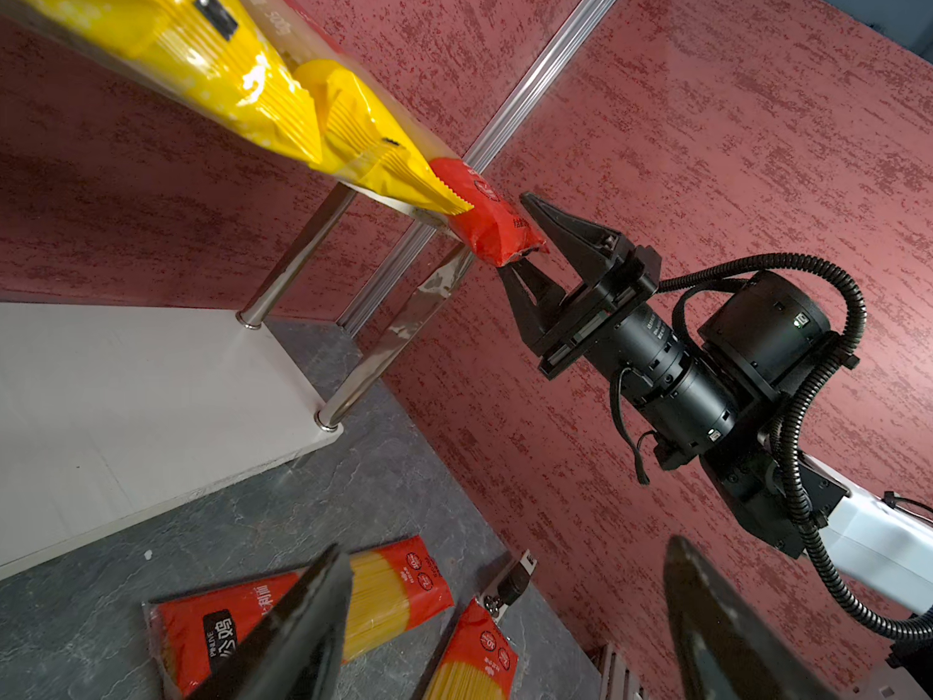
(1) Pulled directly away from the camera, would the red pack located at <501, 236> lead the way ahead of the yellow pack located at <370, 155>?
Solution: yes
(2) Seen from the camera, would moving rightward make the gripper's sideways miss of the yellow pack located at <370, 155> worse?
Solution: yes
